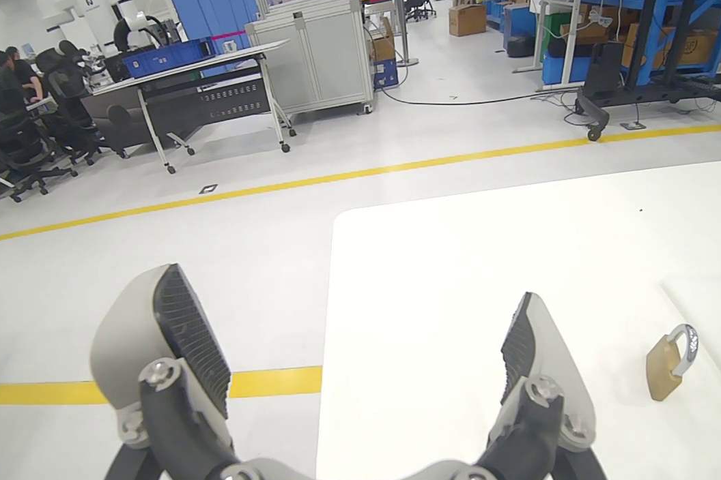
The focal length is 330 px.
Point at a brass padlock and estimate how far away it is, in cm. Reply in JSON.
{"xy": [665, 366], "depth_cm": 24.6}
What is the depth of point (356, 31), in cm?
274.4
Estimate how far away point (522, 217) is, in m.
0.436
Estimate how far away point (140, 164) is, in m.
2.951
